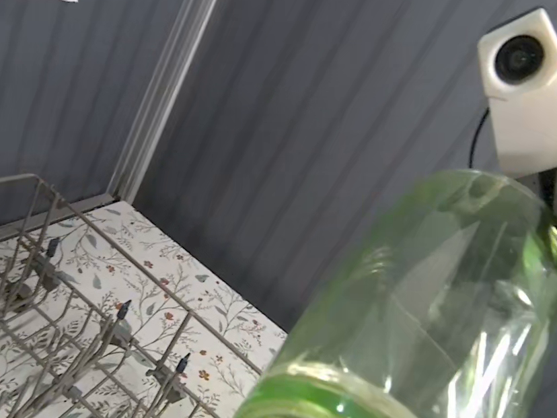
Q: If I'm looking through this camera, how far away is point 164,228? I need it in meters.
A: 0.882 m
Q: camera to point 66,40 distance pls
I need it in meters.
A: 0.573 m
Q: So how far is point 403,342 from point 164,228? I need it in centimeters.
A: 81.3 cm
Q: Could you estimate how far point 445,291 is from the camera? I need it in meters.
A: 0.126 m
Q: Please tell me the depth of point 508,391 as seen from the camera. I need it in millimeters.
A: 117 mm
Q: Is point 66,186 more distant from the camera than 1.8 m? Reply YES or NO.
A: NO
